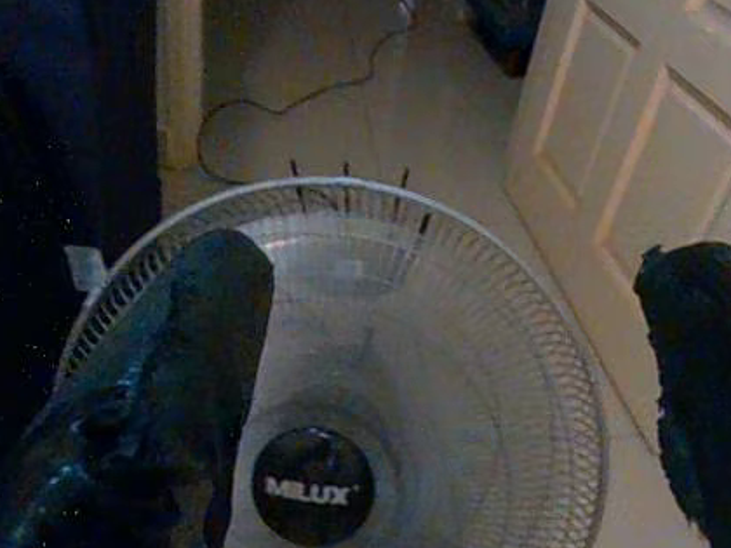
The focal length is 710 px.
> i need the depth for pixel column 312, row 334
~56.4 cm.
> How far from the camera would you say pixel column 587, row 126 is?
~117.8 cm.
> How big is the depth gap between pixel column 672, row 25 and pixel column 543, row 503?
~37.6 cm.
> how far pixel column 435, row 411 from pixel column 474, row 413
~3.1 cm.
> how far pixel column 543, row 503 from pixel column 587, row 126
~78.2 cm.
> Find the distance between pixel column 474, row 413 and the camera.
~57.2 cm.
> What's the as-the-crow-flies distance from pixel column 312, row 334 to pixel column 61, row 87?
~31.7 cm.
